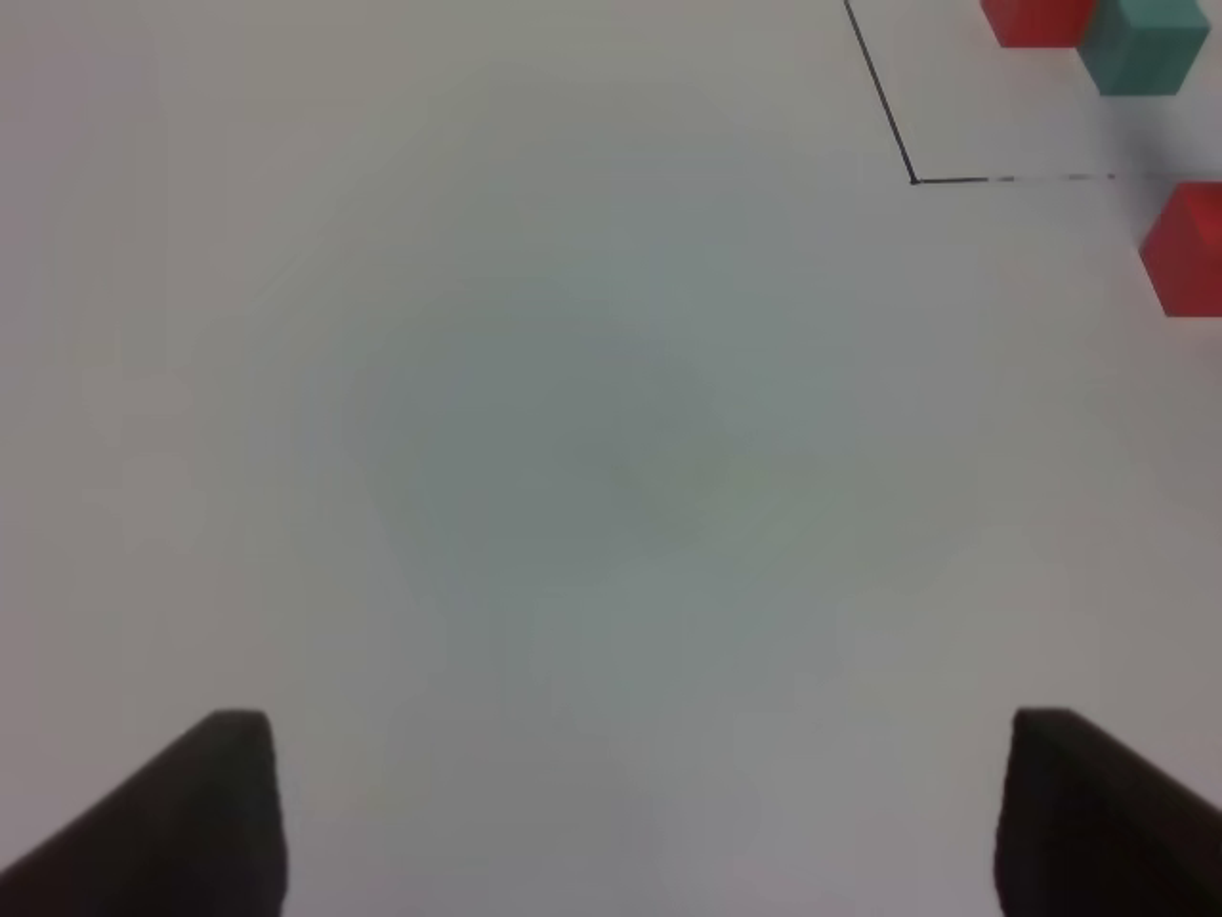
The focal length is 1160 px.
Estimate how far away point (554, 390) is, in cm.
41.5
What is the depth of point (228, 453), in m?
0.40
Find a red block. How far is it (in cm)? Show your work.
Location: (1180, 253)
Edges: (1181, 184), (1181, 316)
Size in pixels = 316 − 184 = 132 px
Actual size ≈ 4.9 cm
Distance from the camera = focal length × actual size ÷ size in pixels = 1160 × 4.9 ÷ 132 = 43.1 cm
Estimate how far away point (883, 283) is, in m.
0.45
